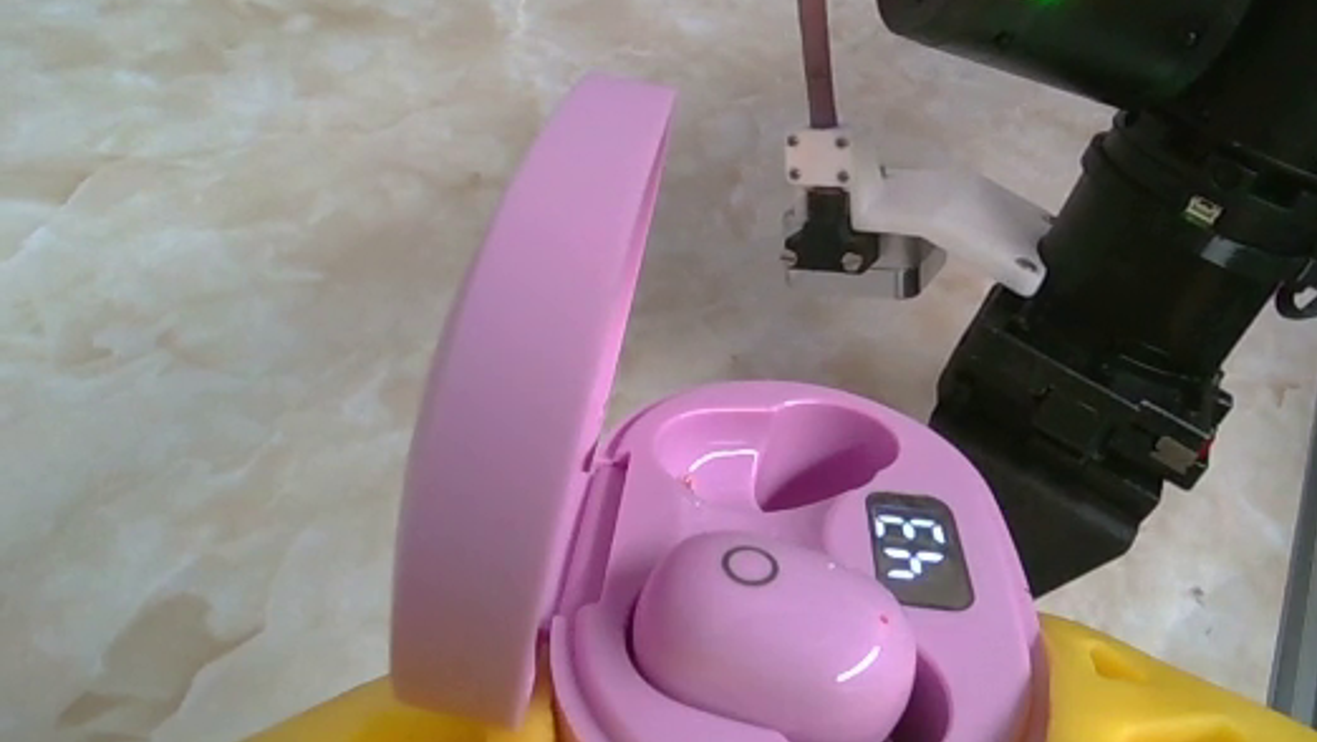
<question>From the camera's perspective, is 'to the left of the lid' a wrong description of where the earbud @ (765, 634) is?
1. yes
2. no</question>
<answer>1</answer>
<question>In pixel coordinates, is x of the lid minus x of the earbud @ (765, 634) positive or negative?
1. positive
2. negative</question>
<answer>2</answer>
